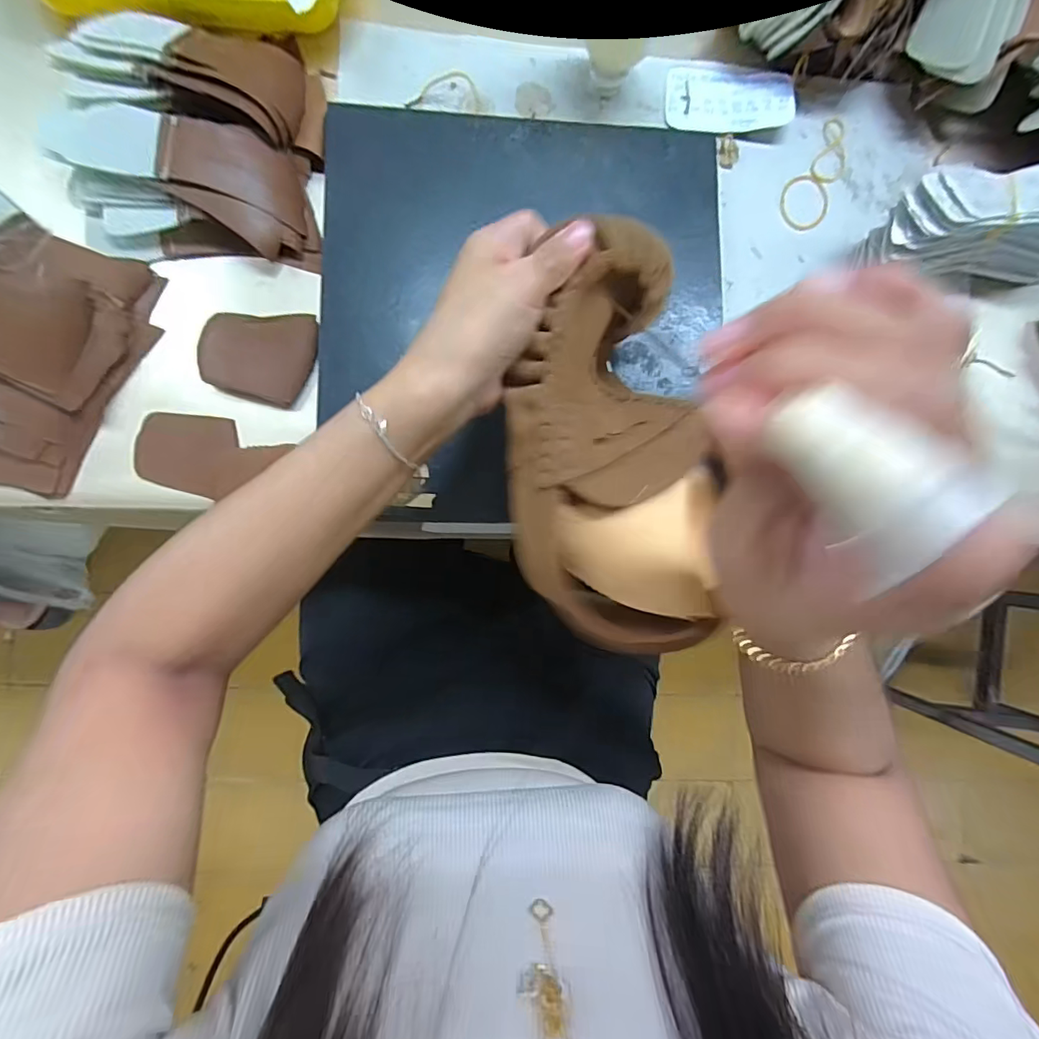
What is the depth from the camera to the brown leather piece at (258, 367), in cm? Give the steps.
Opposite edges: (196, 359), (316, 359)
True size across the view ≈ 9.1 cm
Size in the image = 316 − 196 = 120 px
Focal length ≈ 490 px
Depth = focal length × true size ÷ size in the image = 490 × 9.1 ÷ 120 = 37.2 cm
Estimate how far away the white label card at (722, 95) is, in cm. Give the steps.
Opposite edges: (664, 101), (796, 101)
True size across the view ≈ 11.0 cm
Size in the image = 796 − 664 = 132 px
Depth = focal length × true size ÷ size in the image = 490 × 11.0 ÷ 132 = 40.8 cm
